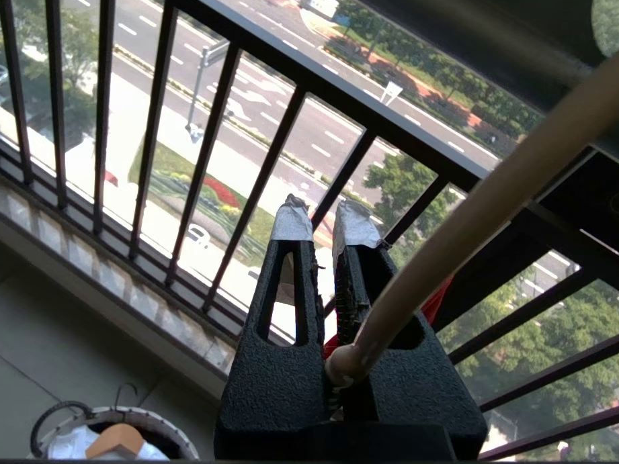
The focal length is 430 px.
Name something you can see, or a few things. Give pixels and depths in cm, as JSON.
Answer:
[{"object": "basket", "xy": [169, 438], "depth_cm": 95.3}]

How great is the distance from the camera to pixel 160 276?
1.260 meters

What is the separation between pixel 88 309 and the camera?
1.367m

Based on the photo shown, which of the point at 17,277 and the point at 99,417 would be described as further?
the point at 17,277

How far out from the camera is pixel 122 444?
899 millimetres

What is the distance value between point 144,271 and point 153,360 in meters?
0.315

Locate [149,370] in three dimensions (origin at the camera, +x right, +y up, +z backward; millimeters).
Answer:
(-503, -437, -1326)

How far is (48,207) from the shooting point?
1236 mm

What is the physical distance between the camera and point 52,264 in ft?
4.113

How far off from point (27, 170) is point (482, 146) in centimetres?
124.8

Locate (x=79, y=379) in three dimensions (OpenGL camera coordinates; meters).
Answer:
(-0.685, -0.438, -1.241)

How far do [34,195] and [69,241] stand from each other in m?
0.179

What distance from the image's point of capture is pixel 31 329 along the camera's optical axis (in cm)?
127.1

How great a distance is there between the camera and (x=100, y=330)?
134.4 cm

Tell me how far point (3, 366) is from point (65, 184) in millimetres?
557

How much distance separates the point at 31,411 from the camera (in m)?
1.149
